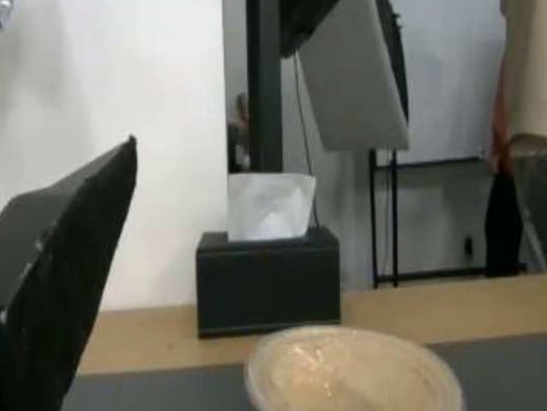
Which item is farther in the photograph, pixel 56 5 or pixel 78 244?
pixel 56 5

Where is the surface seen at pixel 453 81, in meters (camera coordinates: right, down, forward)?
(1.127, -0.584, 3.082)

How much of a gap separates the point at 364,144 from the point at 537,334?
146.0 centimetres

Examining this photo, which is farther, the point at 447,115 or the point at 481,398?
the point at 447,115

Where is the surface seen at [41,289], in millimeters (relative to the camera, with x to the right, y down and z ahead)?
(-39, 11, 87)

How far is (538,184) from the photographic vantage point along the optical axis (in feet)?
0.390

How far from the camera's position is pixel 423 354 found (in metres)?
0.421

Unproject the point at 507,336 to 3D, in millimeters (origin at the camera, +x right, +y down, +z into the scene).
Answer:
(312, 131, 665)

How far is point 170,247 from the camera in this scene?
0.866 metres

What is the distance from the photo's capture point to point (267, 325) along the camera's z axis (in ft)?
2.347

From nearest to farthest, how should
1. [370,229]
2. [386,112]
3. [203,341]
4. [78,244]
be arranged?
1. [78,244]
2. [203,341]
3. [386,112]
4. [370,229]

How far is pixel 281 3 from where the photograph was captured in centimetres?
105.7

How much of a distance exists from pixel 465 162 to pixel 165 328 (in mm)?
2774

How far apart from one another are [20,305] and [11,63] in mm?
846

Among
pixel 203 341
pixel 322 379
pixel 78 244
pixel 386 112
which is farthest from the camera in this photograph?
pixel 386 112

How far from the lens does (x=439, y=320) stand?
0.738 m

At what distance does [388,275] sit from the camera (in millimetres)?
3111

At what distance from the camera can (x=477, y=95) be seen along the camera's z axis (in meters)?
3.102

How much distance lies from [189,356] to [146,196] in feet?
0.878

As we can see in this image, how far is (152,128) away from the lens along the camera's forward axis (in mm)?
845

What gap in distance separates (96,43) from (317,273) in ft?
1.499

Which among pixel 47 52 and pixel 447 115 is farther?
pixel 447 115

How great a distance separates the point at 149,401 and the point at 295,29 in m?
0.711
